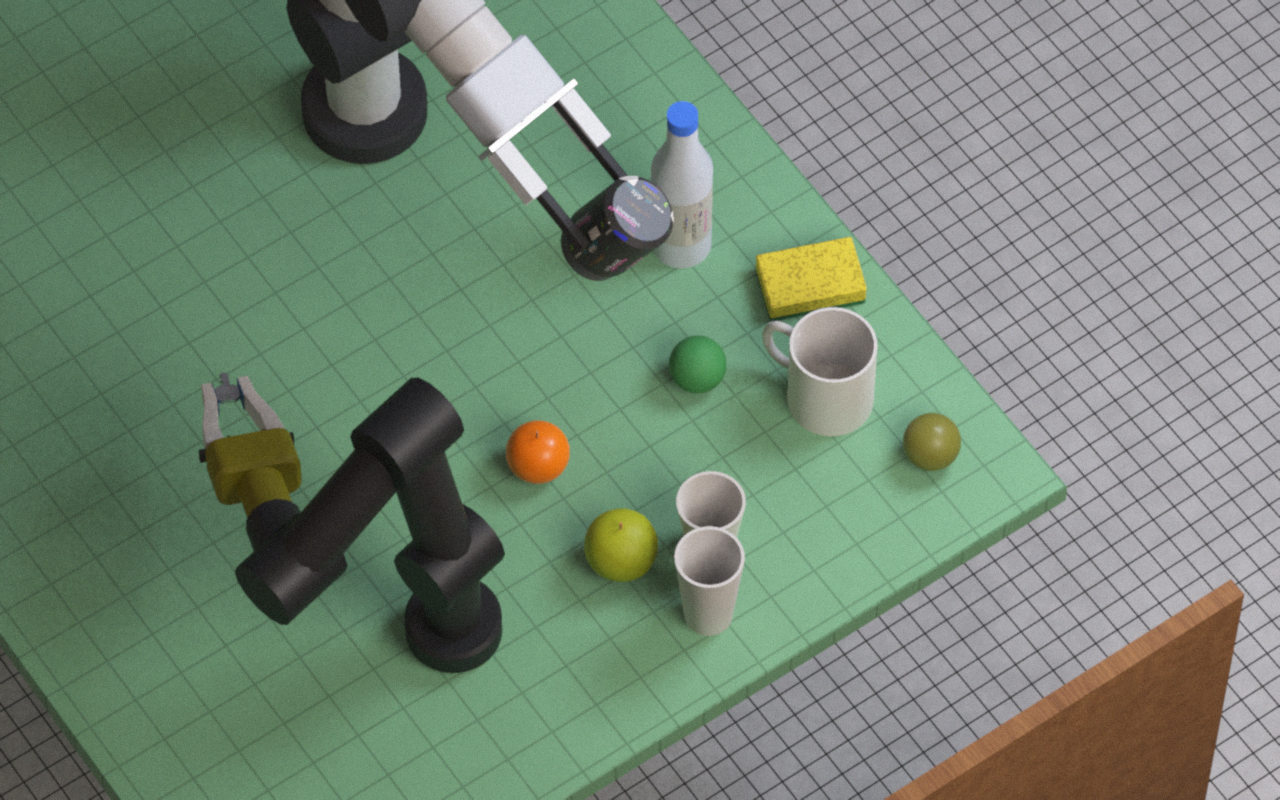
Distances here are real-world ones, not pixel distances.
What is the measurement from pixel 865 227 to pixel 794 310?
2.839 feet

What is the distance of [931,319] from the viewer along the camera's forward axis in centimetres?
636.6

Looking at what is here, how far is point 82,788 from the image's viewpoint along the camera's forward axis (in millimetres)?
6068

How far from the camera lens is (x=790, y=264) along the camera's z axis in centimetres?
558.7

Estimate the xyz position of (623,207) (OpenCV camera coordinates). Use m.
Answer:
(-0.015, -0.176, 5.181)

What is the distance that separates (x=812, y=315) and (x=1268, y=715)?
922 mm

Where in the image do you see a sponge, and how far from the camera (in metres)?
(810, 278), 5.578 metres

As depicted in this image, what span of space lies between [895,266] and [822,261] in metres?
0.821

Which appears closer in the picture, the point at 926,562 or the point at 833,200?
the point at 926,562

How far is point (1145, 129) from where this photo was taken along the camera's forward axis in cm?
649.6

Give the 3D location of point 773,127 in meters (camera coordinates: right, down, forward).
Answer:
(0.153, -0.312, 6.498)

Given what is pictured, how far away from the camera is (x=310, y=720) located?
5.362 meters

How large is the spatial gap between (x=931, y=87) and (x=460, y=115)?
1.417 meters

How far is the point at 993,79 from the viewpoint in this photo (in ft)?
21.427

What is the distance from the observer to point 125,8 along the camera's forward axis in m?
5.777

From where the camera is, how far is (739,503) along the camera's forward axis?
5.402 meters

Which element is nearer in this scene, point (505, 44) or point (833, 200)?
point (505, 44)

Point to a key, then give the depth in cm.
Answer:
[227, 390], 540.9 cm
